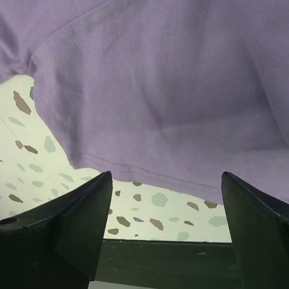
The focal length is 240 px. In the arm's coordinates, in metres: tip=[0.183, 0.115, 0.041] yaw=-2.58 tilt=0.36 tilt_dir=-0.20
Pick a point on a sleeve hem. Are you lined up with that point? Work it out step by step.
Sleeve hem: at (169, 181)
Spot straight below the gripper: (179, 145)
Offset right in the picture ~ -0.008 m
Offset up in the picture ~ -0.040 m
Picture right, in the arm's axes = (cos(yaw), sin(yaw)) = (cos(-2.58), sin(-2.58)) = (-0.846, -0.533)
Picture up, in the arm's axes = (-sin(yaw), cos(yaw)) = (0.533, -0.846)
Move = offset right * picture right + offset up * picture up = -0.008 * (-0.846, -0.533) + (-0.040) * (0.533, -0.846) = (-0.015, 0.038) m
New position = tip + move = (0.183, 0.115) + (-0.015, 0.038) = (0.168, 0.153) m
Distance to move = sqrt((-0.015)**2 + 0.038**2) = 0.041 m
Lined up (within 0.02 m)? 0.041 >= 0.02, so no
